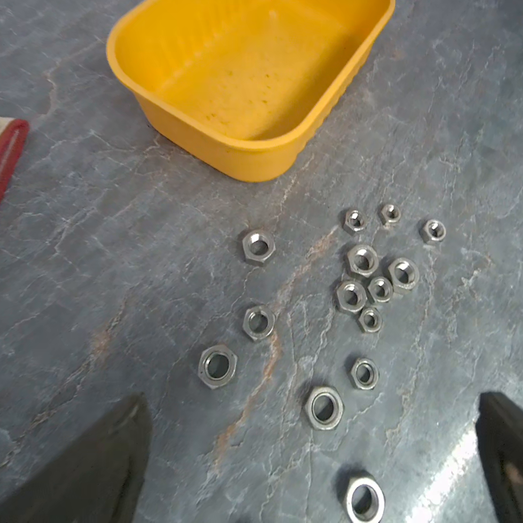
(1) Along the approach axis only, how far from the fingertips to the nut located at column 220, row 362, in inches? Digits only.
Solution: 4.0
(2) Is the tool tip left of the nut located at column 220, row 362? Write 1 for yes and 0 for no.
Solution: 0
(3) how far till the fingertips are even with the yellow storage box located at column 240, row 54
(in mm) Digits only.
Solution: 317
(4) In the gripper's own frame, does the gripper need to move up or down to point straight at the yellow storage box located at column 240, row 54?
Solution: up
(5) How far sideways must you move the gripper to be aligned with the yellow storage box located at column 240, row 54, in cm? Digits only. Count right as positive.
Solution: -7.0
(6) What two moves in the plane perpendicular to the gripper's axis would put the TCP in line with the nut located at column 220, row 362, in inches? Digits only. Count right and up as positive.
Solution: -2.4, -3.8
